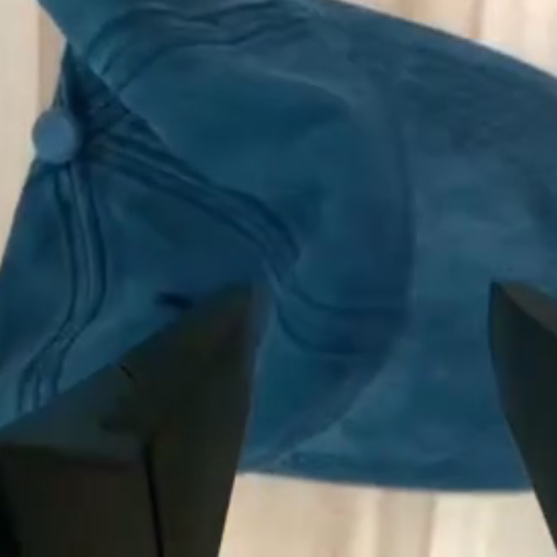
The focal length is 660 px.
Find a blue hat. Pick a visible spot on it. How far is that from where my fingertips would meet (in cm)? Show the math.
Where the fingertips would meet: at (376, 313), depth ~ 11.0 cm
Blue hat: at (294, 144), depth ~ 16.5 cm
Ahead = object depth - fingertip depth = 16.5 - 11.0 = 5.5 cm
Right of the fingertips ~ -1.5 cm
Down from the fingertips ~ -3.3 cm
Straight-line distance = sqrt(ahead**2 + right**2 + down**2) = sqrt(5.5**2 + (-1.5)**2 + (-3.3)**2) = 6.6 cm
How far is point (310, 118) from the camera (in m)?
0.163
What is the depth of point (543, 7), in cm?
19.7
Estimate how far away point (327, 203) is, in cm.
16.8
